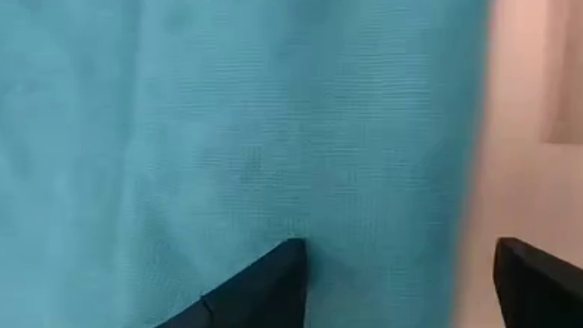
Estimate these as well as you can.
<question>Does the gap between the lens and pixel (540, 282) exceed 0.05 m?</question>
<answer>Yes.</answer>
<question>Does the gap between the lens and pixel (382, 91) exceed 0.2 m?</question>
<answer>No.</answer>
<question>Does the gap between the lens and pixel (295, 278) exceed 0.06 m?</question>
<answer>Yes.</answer>
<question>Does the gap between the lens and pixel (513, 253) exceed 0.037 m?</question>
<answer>Yes.</answer>
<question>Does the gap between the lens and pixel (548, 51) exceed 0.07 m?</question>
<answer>Yes.</answer>
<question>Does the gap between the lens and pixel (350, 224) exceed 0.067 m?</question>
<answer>Yes.</answer>
